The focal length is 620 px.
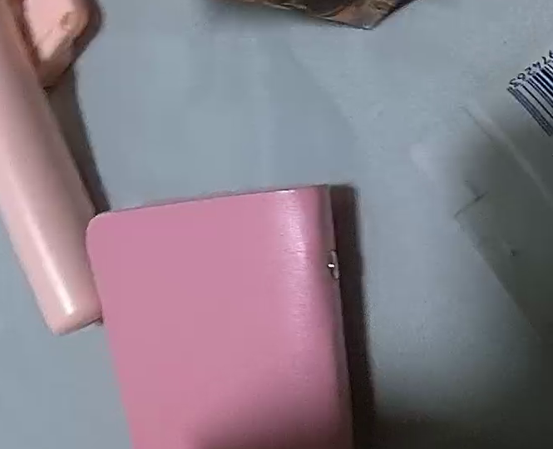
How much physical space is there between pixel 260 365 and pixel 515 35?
10.2cm

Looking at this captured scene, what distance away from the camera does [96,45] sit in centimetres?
21.6

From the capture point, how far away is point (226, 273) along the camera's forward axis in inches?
5.92

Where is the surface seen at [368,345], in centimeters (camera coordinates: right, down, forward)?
(2.5, 3.2, 16.2)

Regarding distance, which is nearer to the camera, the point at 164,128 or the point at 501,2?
the point at 501,2

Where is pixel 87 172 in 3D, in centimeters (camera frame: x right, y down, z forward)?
(-6.9, -2.1, 22.1)

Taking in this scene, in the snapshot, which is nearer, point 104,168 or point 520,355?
point 520,355

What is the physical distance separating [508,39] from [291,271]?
7.6 centimetres

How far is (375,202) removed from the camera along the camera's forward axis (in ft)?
0.52

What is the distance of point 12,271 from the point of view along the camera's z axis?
0.27 meters

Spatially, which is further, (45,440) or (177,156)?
(45,440)

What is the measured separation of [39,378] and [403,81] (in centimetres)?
20.4

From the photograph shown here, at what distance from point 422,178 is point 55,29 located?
143 mm

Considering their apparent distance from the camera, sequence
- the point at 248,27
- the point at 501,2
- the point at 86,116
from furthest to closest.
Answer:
the point at 86,116, the point at 248,27, the point at 501,2

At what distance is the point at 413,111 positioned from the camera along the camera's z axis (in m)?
0.15

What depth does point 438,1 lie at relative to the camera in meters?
0.14

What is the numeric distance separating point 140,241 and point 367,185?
0.06 meters

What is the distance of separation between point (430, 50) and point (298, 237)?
2.27 inches

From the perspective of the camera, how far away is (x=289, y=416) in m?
0.15

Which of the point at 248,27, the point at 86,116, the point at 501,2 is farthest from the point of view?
the point at 86,116

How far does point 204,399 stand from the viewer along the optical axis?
0.16 m

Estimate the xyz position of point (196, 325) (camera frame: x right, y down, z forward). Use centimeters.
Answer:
(-2.0, 2.5, 15.6)

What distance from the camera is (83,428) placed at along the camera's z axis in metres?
0.24
